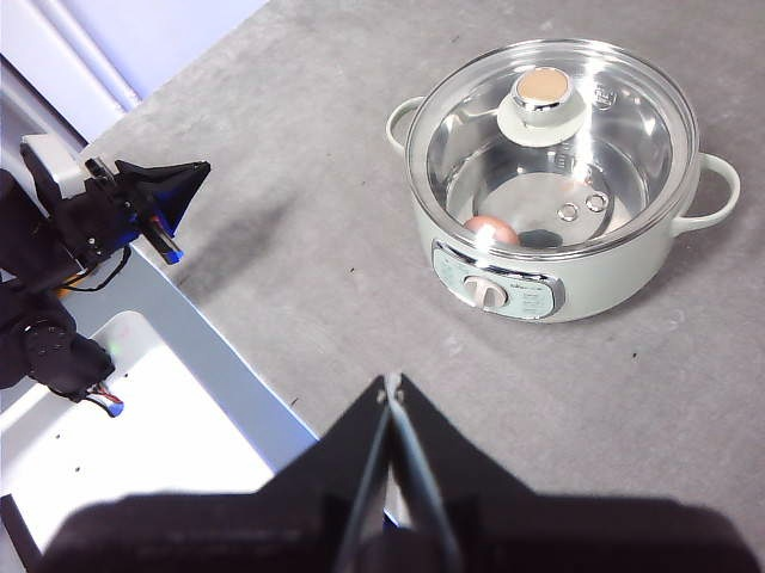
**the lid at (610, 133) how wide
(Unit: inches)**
about 9.4 in

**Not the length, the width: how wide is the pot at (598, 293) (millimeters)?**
about 249 mm

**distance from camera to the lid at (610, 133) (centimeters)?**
about 51.5 cm

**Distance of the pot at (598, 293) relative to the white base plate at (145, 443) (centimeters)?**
about 46.3 cm

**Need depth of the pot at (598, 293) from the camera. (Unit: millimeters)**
about 451 mm

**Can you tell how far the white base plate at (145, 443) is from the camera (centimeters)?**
about 55.3 cm

